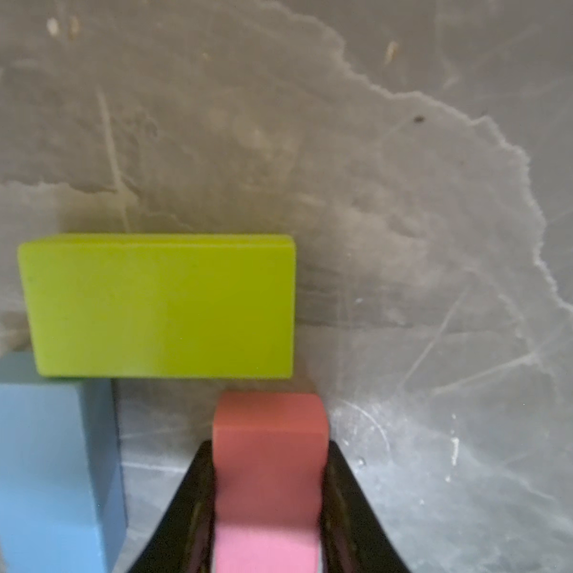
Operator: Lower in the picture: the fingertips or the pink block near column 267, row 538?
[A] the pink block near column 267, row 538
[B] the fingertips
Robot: [A] the pink block near column 267, row 538
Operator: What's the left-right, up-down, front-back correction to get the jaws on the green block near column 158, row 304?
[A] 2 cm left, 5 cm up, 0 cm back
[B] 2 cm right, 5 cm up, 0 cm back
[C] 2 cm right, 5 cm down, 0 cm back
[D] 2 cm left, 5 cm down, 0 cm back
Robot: [A] 2 cm left, 5 cm up, 0 cm back
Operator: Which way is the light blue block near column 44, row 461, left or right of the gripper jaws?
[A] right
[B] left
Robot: [B] left
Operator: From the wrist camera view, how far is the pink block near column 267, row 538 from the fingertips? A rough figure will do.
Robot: 2 cm
